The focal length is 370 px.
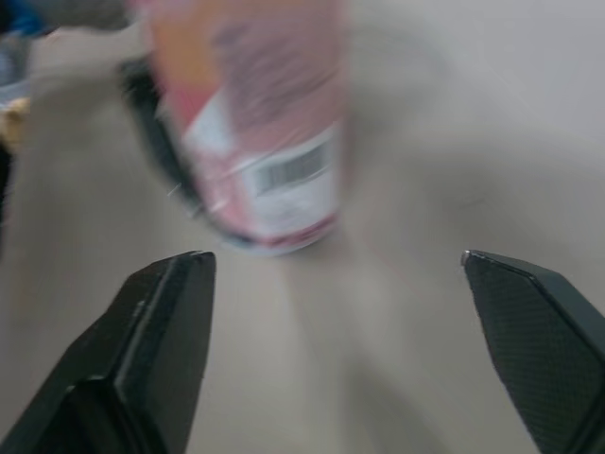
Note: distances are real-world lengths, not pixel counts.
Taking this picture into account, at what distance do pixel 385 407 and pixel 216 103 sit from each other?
0.371 ft

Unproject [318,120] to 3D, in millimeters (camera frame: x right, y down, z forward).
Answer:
(5, -35, 119)

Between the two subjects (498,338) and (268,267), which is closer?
(498,338)

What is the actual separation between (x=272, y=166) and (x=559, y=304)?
0.292 feet

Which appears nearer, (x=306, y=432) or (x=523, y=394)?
(x=523, y=394)

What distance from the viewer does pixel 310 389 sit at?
0.132 metres

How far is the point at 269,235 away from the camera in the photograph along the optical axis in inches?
5.73

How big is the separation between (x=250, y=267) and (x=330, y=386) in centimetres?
6.2

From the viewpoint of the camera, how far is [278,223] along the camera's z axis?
0.463ft

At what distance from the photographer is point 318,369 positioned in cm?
13.6

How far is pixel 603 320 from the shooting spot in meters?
0.066

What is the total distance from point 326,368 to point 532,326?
0.261ft

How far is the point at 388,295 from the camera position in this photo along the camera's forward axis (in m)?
0.150

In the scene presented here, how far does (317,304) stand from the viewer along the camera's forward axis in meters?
0.152

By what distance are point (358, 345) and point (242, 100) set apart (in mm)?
96

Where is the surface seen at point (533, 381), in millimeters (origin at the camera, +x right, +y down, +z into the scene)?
(47, 31, 73)

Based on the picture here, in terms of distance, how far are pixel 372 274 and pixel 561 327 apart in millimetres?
94

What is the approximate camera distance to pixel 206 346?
88 millimetres

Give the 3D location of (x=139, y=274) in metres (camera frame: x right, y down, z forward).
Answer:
(-0.033, 0.009, 0.075)

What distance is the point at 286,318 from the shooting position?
0.149m

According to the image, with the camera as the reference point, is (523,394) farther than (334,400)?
No
